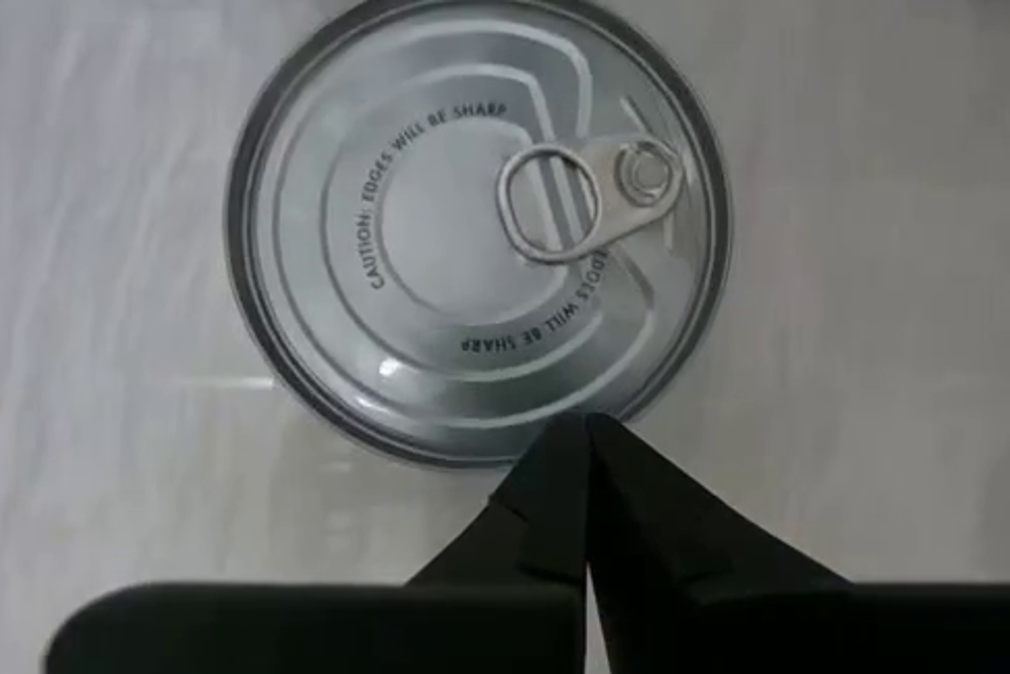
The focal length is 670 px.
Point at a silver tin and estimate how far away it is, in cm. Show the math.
Location: (440, 341)
Edge pixels: (241, 304), (710, 129)
Apparent size = sqrt((710 - 241)^2 + (304 - 129)^2) = 501 px
Actual size ≈ 10.7 cm
Depth = focal length * actual size / apparent size = 670 * 10.7 / 501 = 14.3 cm
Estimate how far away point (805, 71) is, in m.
0.153
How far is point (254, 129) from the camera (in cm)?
14.2
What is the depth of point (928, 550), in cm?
14.9
